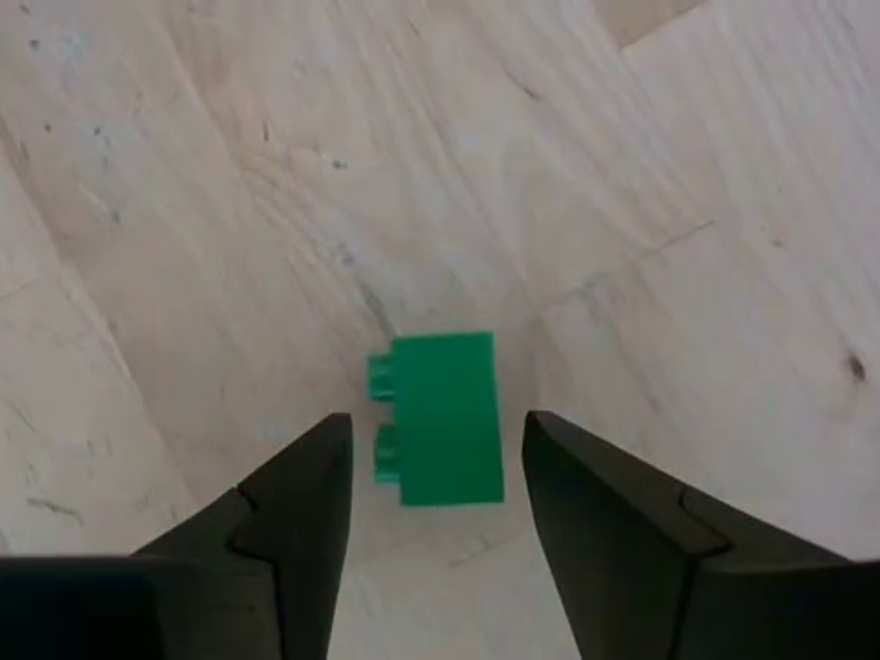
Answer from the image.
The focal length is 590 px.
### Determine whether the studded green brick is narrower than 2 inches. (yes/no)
Yes

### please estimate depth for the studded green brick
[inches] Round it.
5

